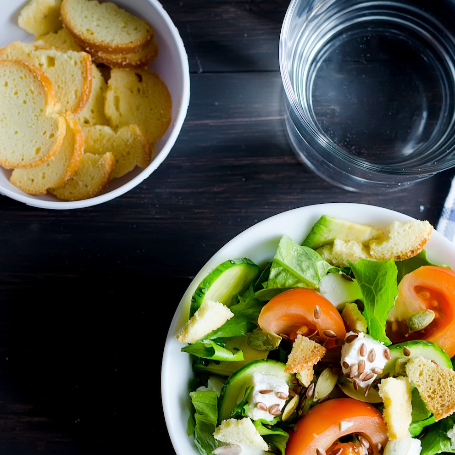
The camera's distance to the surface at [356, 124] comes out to 46.1 cm.
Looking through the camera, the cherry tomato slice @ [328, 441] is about 37.2 cm away.
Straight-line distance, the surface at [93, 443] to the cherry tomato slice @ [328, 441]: 14.4 cm.
